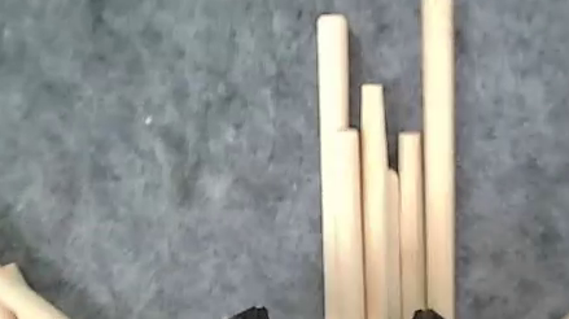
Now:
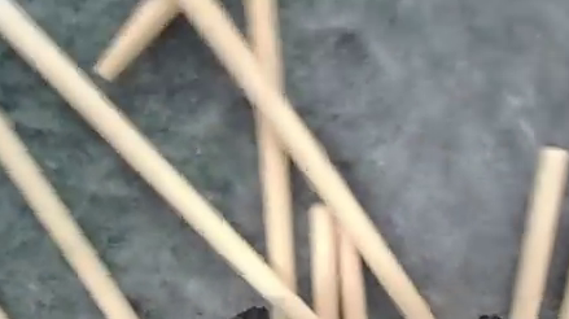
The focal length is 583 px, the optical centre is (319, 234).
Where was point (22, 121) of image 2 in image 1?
out of view
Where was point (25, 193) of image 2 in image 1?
out of view
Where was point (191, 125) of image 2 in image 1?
out of view
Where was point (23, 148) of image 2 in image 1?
out of view
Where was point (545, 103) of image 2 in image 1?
[187, 117]
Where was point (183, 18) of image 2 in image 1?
out of view
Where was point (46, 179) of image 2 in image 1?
out of view
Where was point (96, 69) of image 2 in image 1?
out of view
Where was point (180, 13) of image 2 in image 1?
out of view
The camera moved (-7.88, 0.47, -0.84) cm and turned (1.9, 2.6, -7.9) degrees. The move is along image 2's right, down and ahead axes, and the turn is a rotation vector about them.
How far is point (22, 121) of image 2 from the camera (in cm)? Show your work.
Match in image 1: out of view, so can't triangulate
Estimated depth: about 12.4 cm
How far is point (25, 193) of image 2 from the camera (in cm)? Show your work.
Match in image 1: out of view, so can't triangulate
Estimated depth: about 12.7 cm
